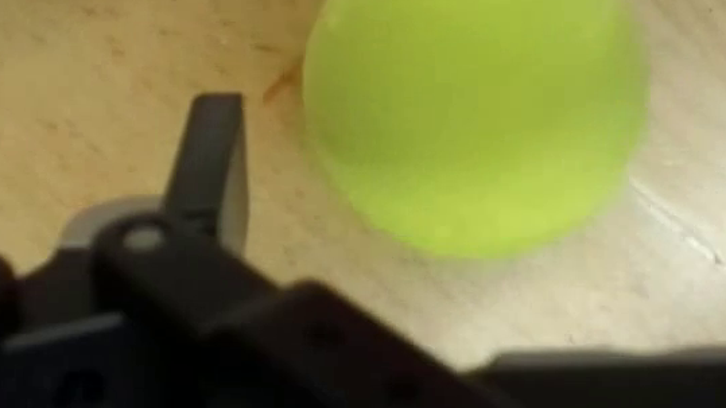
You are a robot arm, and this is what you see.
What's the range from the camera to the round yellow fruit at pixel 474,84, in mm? 169
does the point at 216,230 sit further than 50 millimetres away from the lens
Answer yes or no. yes
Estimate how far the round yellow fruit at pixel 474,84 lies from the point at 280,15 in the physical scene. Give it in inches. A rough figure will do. 2
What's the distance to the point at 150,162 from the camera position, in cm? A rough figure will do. 20
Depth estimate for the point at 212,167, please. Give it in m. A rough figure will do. 0.13
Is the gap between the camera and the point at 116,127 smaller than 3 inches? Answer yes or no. no
